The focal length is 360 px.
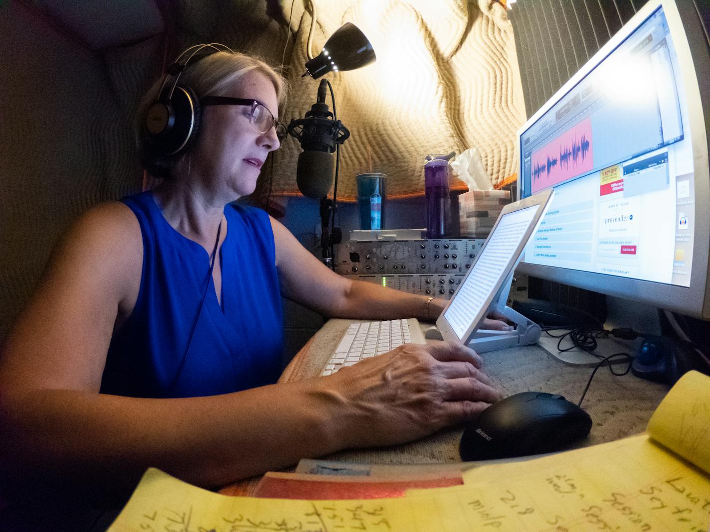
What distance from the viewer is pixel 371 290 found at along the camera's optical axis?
3.41 ft

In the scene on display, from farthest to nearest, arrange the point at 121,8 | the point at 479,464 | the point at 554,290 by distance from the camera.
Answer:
the point at 121,8 → the point at 554,290 → the point at 479,464

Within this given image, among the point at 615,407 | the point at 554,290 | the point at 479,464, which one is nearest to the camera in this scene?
the point at 479,464

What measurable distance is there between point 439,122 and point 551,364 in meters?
1.19

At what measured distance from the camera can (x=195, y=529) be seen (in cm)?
22

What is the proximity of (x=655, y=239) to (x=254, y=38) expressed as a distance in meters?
1.70

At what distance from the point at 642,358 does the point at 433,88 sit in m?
1.32

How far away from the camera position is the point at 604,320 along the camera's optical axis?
87cm

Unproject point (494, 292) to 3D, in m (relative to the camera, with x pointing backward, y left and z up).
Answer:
(-0.54, -0.21, -0.04)

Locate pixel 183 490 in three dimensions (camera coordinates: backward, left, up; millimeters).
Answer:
(-243, 117, -154)

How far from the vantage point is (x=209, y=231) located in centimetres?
88

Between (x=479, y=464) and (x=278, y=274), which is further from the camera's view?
(x=278, y=274)

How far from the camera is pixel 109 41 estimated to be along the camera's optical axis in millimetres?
1581

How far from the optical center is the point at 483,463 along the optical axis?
31 centimetres

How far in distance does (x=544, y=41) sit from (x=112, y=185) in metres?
1.89

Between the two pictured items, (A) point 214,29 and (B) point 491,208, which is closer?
(B) point 491,208

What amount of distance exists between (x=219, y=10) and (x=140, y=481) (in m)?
1.91

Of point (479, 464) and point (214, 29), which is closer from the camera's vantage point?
point (479, 464)

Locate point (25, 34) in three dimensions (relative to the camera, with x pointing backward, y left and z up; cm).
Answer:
(-140, 129, 91)

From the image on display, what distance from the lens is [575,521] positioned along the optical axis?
0.22m

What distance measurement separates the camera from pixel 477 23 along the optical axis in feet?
4.86

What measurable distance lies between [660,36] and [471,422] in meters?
0.57

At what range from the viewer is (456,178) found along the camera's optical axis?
1.39 meters
